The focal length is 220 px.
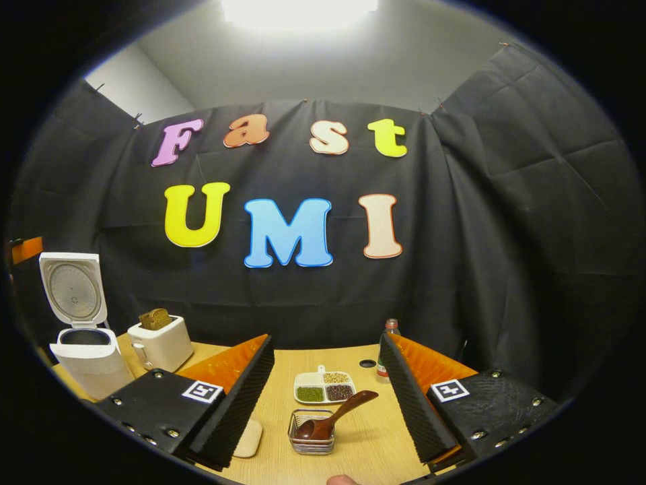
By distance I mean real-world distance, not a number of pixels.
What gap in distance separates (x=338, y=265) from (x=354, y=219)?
22.3 cm

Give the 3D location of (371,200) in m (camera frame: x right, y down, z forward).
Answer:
(0.201, -0.201, 0.879)

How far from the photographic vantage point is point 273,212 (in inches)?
33.49

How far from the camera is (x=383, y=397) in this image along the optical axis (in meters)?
0.375

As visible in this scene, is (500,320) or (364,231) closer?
(500,320)

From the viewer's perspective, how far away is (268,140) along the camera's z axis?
90.9cm

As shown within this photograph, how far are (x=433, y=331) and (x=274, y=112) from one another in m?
1.409

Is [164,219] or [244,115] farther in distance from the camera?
[244,115]

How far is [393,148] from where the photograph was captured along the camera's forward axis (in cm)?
94.9

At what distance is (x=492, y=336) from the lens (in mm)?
511

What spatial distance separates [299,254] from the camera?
2.746 ft

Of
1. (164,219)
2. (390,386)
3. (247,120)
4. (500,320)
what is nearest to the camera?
(390,386)

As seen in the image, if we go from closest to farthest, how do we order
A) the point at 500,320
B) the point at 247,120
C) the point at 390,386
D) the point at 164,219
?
the point at 390,386 < the point at 500,320 < the point at 164,219 < the point at 247,120

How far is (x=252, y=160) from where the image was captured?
883mm

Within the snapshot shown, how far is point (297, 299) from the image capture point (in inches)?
32.03

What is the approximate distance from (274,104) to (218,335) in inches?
53.48

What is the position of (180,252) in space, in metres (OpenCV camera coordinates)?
(-0.620, 0.048, 0.795)

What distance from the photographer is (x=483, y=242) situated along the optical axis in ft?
2.109

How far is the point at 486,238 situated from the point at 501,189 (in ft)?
0.726

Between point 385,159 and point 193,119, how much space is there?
110.0 centimetres

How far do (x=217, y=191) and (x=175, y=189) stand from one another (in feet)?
0.772

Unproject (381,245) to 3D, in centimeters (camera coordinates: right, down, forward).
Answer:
(23.5, 1.4, 85.1)
